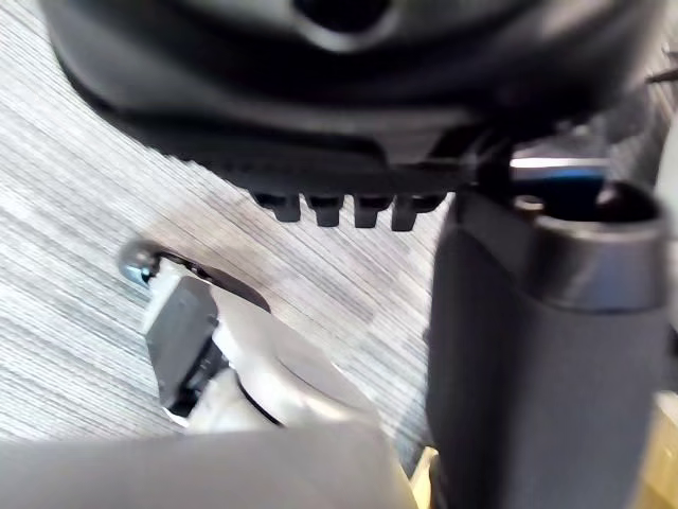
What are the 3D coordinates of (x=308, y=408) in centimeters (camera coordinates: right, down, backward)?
(-2.0, 6.6, -15.0)

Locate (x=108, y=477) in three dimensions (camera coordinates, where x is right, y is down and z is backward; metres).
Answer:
(-0.060, 0.051, -0.077)

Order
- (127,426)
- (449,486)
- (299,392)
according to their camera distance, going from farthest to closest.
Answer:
(127,426) → (299,392) → (449,486)

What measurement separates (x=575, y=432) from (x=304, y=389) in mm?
132

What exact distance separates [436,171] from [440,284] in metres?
0.021

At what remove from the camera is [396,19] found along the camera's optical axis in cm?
3.8

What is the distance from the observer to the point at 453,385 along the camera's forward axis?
0.057 meters

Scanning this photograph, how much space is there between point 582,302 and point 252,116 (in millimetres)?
52

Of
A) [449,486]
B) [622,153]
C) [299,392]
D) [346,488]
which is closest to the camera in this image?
[449,486]

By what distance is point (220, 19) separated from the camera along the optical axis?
0.126 ft

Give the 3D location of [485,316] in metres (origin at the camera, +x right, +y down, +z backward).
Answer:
(0.021, 0.007, -0.049)

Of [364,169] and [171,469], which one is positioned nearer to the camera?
[364,169]

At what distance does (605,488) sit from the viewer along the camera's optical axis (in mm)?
49

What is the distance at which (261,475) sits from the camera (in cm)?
9.7

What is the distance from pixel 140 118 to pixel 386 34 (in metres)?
0.038

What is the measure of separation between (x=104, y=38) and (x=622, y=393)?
3.31 inches

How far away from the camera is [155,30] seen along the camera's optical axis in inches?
1.54

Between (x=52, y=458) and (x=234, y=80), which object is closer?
(x=234, y=80)

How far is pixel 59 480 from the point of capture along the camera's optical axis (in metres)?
0.071

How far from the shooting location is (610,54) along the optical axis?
0.040 m

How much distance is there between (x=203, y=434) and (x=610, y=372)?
118 mm

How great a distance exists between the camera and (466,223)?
5.3cm

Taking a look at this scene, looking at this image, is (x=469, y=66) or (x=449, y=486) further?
(x=449, y=486)
